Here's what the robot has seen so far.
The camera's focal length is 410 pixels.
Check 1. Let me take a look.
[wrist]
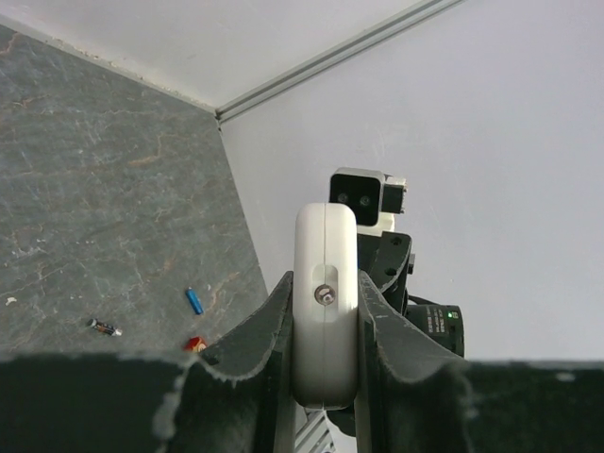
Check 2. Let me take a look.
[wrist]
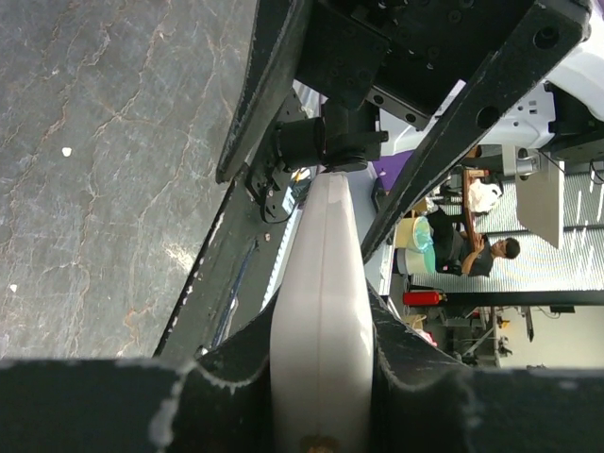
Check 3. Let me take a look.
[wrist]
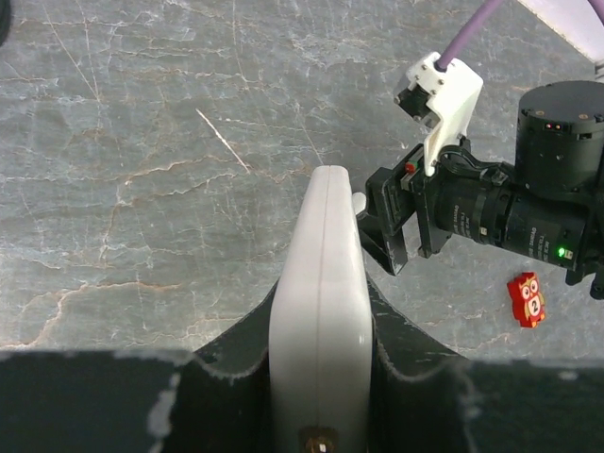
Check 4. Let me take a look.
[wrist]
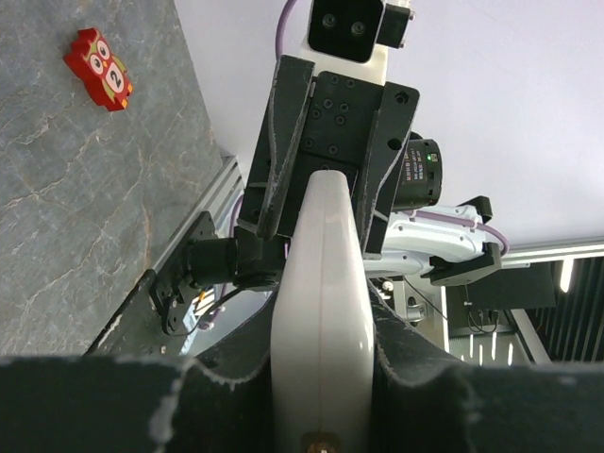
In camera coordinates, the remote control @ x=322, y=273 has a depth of 8cm.
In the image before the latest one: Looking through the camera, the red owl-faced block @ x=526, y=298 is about 54cm away.
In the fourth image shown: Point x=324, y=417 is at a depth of 7cm.
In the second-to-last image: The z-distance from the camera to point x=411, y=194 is 31cm.
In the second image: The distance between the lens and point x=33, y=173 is 28cm.
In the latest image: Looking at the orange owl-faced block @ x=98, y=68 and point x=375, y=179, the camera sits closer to point x=375, y=179.
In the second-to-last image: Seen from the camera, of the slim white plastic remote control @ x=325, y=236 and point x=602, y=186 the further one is point x=602, y=186.
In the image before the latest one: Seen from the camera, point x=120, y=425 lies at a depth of 3cm.
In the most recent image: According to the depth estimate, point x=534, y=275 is 97cm from the camera.
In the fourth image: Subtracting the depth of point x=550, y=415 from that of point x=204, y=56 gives 66cm.
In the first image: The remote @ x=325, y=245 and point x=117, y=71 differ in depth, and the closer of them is the remote @ x=325, y=245.
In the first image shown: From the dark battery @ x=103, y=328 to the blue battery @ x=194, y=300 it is 17cm.
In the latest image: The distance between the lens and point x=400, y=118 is 22cm.
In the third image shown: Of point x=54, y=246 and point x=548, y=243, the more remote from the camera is point x=54, y=246.
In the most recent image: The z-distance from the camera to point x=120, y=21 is 48cm.
